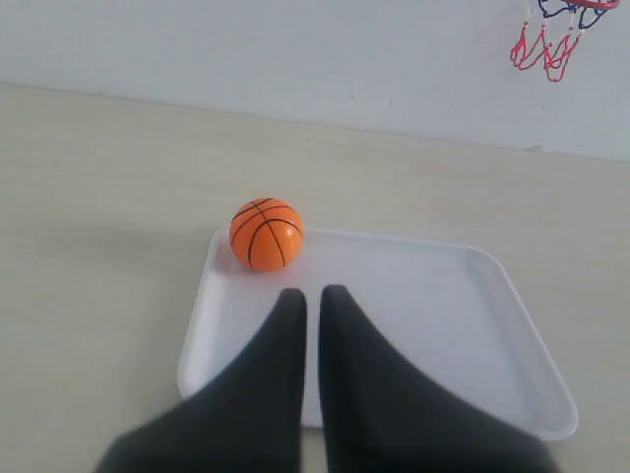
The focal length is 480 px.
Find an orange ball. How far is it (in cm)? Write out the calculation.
Pixel: (267, 234)
Opposite edges: (229, 235), (303, 235)
Size in the image = 303 − 229 = 74 px
Actual size ≈ 5.8 cm
Depth = focal length × actual size / size in the image = 480 × 5.8 / 74 = 37.6 cm
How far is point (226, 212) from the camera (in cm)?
47.1
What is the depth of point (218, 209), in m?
0.47
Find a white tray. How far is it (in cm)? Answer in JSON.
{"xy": [423, 326], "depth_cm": 37.7}
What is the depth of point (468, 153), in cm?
66.5
